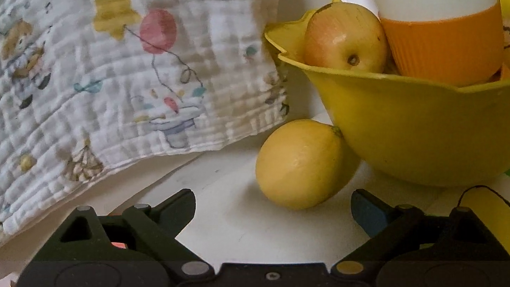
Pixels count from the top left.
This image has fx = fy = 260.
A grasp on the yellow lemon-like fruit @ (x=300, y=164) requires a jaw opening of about 0.06 meters.
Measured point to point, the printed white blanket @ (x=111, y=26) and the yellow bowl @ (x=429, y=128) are 0.17 meters apart.
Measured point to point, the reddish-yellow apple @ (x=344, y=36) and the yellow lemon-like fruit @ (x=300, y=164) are 0.08 meters apart.
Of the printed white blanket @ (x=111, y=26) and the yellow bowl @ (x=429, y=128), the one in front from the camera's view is the yellow bowl.
